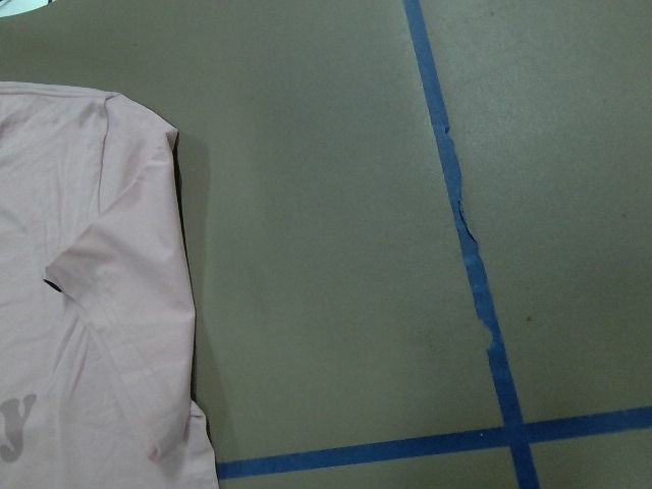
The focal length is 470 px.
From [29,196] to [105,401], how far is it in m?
0.18

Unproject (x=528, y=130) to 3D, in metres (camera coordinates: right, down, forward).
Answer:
(0.117, -0.066, 0.275)

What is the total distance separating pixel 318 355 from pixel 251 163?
13.9cm

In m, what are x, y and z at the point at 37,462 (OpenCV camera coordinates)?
(-0.206, 0.156, 0.333)

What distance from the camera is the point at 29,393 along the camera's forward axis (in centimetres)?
34.6

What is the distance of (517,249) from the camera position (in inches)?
10.43

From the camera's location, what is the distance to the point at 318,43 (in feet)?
1.08

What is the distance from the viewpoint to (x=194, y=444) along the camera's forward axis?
299 mm

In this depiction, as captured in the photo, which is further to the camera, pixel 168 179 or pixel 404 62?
pixel 168 179

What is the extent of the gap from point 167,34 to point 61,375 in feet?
0.89

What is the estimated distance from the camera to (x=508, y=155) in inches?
10.87

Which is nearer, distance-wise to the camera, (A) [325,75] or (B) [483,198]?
(B) [483,198]

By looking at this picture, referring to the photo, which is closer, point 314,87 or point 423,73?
point 423,73

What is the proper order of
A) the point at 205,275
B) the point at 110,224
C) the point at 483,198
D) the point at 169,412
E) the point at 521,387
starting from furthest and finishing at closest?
the point at 110,224 → the point at 205,275 → the point at 169,412 → the point at 483,198 → the point at 521,387

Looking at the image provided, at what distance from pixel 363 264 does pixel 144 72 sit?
23.9 cm

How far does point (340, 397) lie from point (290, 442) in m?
0.04

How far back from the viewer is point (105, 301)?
1.100 ft

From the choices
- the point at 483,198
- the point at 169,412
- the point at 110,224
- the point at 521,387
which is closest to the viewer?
the point at 521,387

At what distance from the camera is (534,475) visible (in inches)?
9.53

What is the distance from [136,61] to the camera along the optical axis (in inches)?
14.89

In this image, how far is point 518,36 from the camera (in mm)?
288

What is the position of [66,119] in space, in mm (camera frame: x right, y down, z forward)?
(-214, -101, 387)

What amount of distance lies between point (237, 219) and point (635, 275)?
0.24 m
